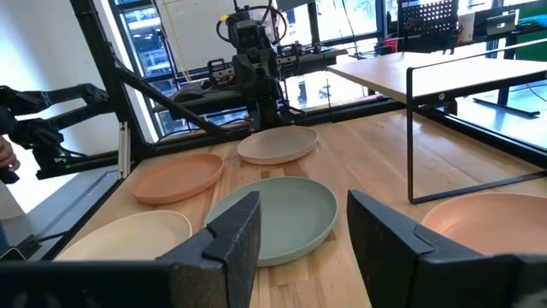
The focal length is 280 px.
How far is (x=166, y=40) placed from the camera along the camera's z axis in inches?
103.83

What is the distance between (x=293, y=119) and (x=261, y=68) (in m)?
0.255

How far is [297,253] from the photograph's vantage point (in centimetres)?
30.9

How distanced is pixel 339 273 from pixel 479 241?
0.157 m

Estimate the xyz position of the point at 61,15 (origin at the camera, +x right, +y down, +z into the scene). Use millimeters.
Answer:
(-1905, -1217, 2414)

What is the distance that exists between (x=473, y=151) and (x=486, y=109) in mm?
2877

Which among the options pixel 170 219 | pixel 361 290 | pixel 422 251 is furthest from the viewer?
pixel 170 219

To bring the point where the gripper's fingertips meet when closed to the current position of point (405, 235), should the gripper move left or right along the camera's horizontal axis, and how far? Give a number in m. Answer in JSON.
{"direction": "right", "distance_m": 0.021}

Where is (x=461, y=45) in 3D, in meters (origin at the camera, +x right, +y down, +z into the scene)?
(1.443, -0.853, 2.162)

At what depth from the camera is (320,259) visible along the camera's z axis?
1.032 ft

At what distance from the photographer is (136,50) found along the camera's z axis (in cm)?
288.8

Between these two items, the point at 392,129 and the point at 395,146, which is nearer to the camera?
the point at 395,146

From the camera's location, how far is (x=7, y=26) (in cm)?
207.3

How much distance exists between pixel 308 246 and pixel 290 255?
0.077ft

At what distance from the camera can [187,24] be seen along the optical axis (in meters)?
2.563

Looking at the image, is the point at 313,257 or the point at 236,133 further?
the point at 236,133

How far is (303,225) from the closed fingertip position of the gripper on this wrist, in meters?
0.275

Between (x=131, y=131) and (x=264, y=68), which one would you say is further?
(x=131, y=131)

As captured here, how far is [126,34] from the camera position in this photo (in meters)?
2.806

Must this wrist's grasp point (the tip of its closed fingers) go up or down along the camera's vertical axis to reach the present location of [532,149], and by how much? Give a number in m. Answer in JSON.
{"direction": "up", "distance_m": 0.026}

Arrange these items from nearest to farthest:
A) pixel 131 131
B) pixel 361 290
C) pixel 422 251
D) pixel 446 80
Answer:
1. pixel 422 251
2. pixel 361 290
3. pixel 446 80
4. pixel 131 131

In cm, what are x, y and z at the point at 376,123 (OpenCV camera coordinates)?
(24.1, -7.5, 67.8)

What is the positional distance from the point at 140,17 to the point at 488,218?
128.92 inches

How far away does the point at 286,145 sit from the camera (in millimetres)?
639

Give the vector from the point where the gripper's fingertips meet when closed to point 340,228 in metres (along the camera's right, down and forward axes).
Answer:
(0.070, 0.077, 0.249)

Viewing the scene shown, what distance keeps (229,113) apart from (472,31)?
219.9 cm

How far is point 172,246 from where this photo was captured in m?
0.378
